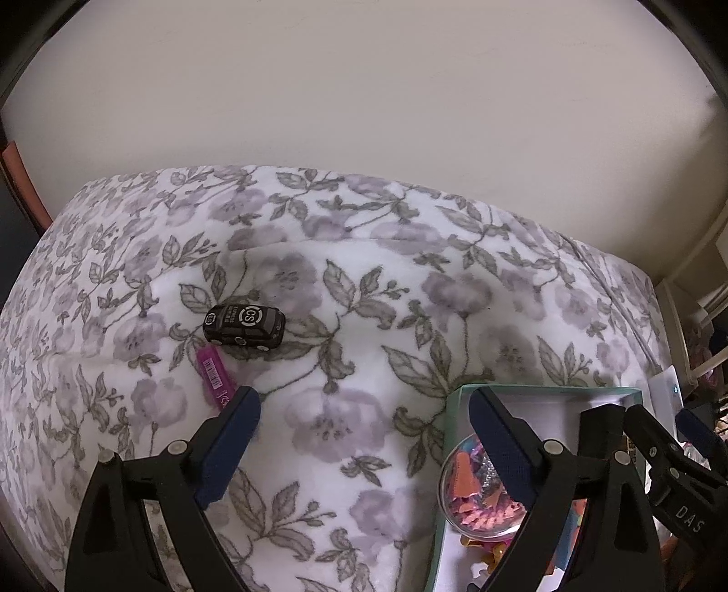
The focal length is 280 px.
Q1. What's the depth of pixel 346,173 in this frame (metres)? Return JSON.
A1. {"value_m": 0.340}

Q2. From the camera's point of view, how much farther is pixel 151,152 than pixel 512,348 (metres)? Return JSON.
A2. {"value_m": 0.124}

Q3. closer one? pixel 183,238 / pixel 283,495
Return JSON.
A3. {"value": "pixel 283,495"}

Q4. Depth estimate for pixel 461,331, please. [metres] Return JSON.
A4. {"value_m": 0.233}

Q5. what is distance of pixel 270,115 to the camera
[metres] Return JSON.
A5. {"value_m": 0.295}

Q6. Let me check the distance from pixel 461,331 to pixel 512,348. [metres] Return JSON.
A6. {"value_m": 0.053}

